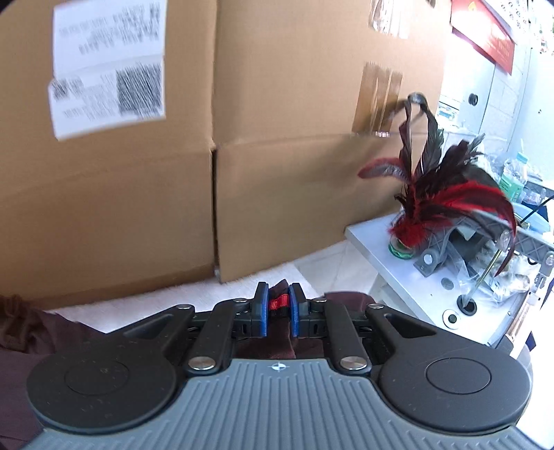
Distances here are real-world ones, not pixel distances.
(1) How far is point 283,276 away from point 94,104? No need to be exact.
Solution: Just about 25cm.
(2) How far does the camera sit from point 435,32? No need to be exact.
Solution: I'd estimate 20cm.
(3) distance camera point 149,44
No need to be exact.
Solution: Maybe 11cm.
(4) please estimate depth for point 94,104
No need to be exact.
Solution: That's 12cm.
